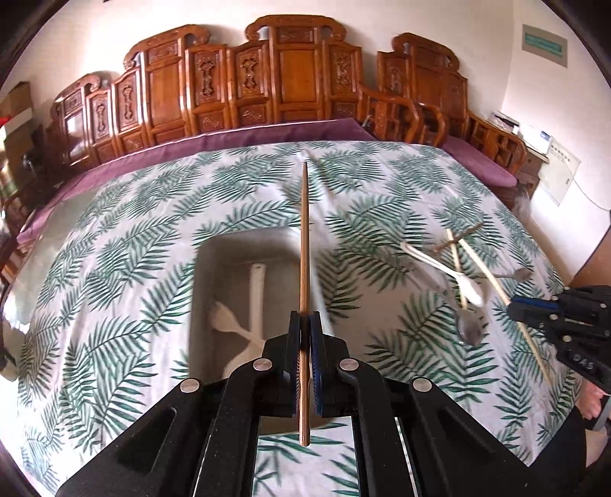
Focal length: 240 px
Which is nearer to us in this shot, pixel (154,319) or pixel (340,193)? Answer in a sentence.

Of pixel (154,319) and pixel (340,193), the one in front from the camera's view is pixel (154,319).

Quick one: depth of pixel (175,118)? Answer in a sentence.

Pixel (175,118) sits 92.7 cm from the camera.

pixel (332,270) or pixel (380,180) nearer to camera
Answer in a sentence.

Comparing pixel (332,270) and pixel (380,180), the smaller distance from the camera belongs to pixel (332,270).

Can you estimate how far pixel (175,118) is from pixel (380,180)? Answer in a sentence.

The distance separating pixel (380,180) and pixel (175,118) is roughly 112.1 cm.

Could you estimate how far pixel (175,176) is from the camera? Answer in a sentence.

The depth of pixel (175,176) is 47.0 cm.

